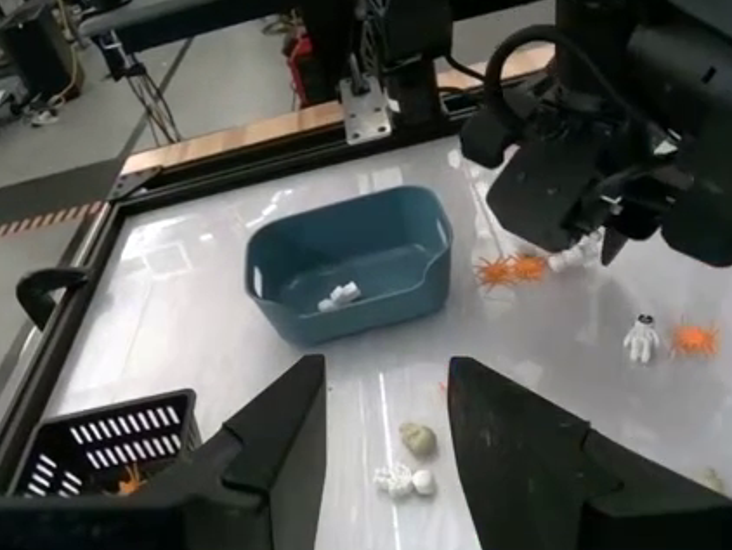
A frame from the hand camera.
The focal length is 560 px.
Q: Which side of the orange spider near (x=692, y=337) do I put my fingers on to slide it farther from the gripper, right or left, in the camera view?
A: left
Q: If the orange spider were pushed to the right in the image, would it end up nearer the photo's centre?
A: no
